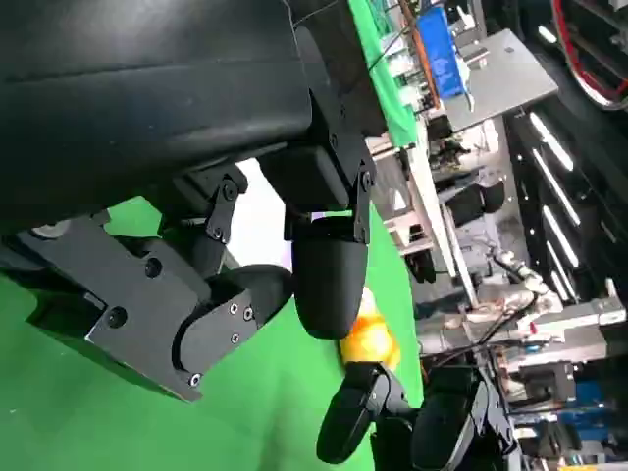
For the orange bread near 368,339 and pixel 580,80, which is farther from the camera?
pixel 580,80
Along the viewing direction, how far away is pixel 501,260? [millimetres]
2368 mm
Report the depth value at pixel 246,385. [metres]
0.245 m
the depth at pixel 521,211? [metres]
5.780 m
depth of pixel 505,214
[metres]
5.768 m
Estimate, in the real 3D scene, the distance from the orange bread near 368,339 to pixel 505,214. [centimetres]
606.5 cm
